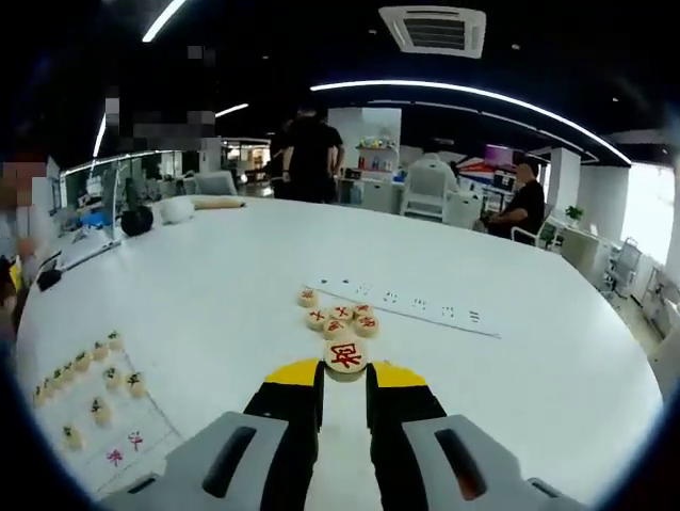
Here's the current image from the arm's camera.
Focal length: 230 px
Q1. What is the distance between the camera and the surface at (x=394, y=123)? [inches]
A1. Depth: 133.0 inches.

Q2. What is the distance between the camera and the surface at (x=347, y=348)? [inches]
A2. Depth: 4.7 inches.

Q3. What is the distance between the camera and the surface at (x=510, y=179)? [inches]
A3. Depth: 84.4 inches.

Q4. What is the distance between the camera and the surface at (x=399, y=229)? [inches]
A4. Depth: 25.3 inches.

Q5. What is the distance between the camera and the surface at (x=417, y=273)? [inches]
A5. Depth: 15.4 inches.

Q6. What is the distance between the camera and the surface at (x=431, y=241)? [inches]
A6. Depth: 22.1 inches.

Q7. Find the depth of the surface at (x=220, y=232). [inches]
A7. Maybe 22.1 inches.

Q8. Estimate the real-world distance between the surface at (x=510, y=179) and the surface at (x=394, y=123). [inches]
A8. Estimated: 85.8 inches.

